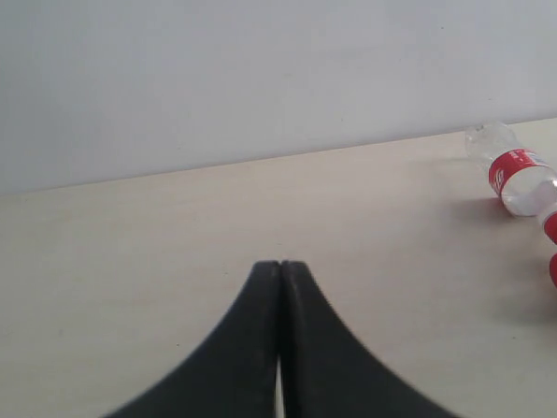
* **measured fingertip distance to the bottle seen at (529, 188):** 44.1 cm
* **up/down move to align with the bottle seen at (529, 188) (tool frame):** 11.1 cm down
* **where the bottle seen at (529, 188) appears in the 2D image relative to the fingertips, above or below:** above
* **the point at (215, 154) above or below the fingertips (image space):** above
